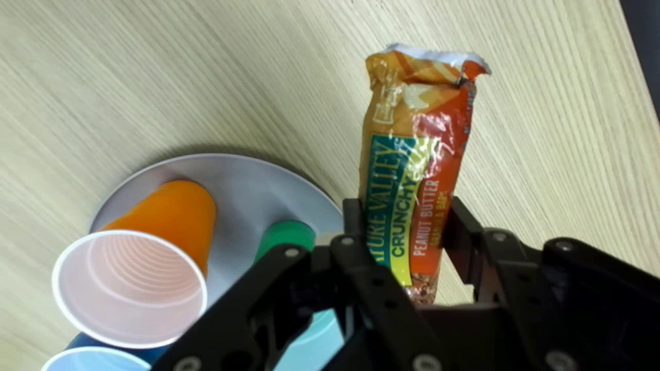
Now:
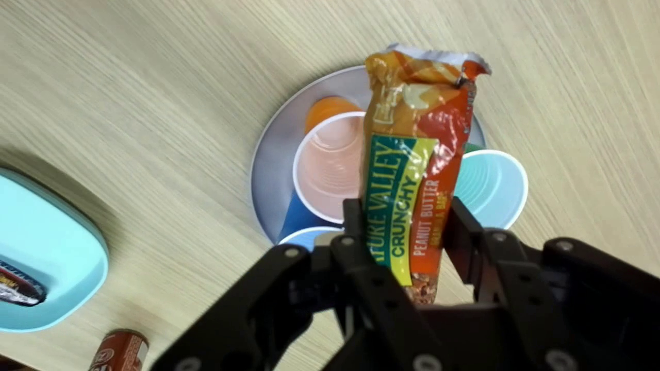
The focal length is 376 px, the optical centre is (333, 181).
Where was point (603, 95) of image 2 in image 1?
[498, 209]
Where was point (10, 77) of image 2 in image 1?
out of view
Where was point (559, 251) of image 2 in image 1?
on the gripper
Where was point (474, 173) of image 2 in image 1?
hidden
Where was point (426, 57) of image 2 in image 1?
moved
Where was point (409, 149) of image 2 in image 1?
moved
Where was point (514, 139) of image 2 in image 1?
hidden
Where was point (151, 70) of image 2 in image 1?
out of view
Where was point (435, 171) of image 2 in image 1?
moved
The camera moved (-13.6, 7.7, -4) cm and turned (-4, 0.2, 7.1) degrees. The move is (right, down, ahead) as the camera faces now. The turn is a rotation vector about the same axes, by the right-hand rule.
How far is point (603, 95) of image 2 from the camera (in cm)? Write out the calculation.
In image 1: (498, 209)
Lens distortion: small
Without the rotation = (498, 209) rotated by (4, -0.2, -7.1) degrees = (497, 162)
Parallax in x = 497 - 603 = -106 px
Pixels from centre = 497 - 333 = 164 px
Depth = (focal length · move right - pixels from centre · move ahead) / parallax = (376 · (-13.6) - 164 · (-4)) / (-106) = (-5113.6 - (-656)) / (-106) = -4457.6 / (-106) = 42.1 cm
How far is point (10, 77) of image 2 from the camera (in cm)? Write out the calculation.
In image 1: out of view, so can't triangulate
Depth by eye ≈ 33.4 cm
